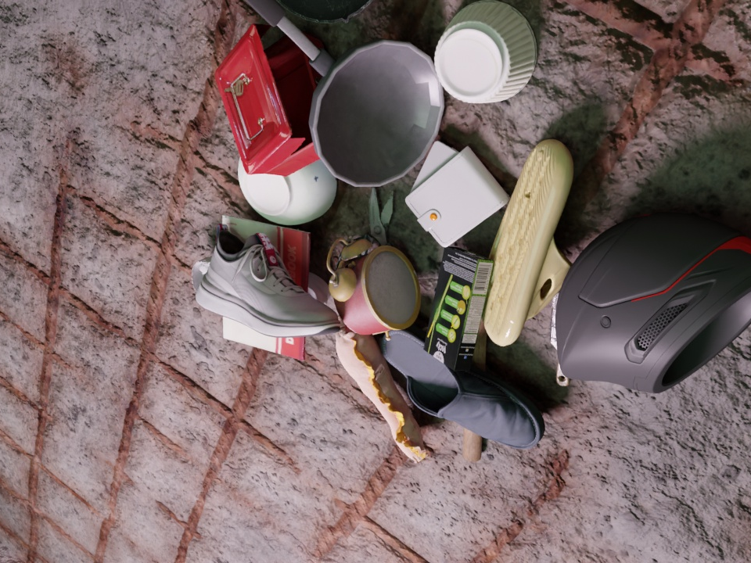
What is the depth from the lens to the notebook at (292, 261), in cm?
110.5
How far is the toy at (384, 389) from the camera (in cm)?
109.5
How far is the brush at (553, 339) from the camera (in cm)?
96.3
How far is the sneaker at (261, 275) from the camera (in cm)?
102.7
